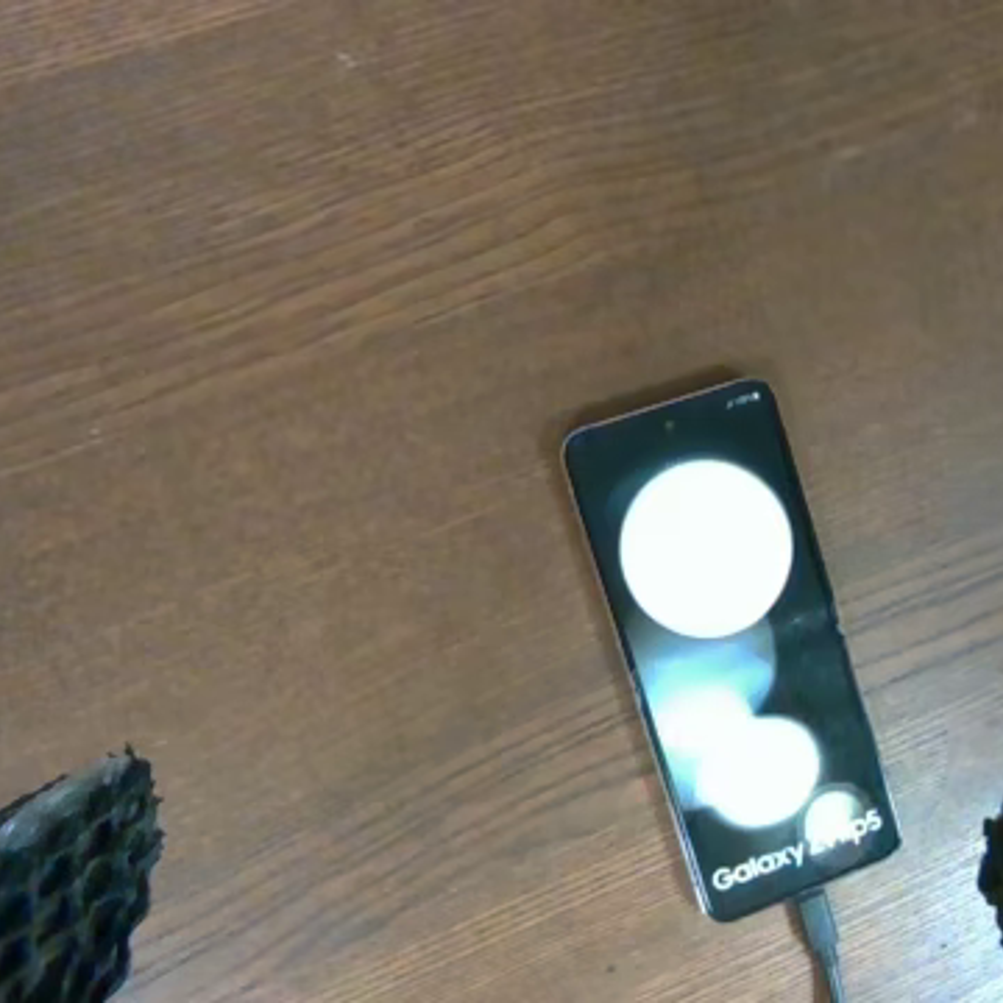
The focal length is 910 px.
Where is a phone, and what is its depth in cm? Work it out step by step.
Location: (681, 469)
Edge pixels: (662, 405), (806, 886)
Size in the image = sqrt((806 - 662)**2 + (886 - 405)**2) = 502 px
True size ~ 16.3 cm
Depth = focal length * true size / size in the image = 910 * 16.3 / 502 = 29.5 cm
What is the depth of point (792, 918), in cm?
29.9
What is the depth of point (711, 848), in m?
0.289
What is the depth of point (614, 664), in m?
0.289
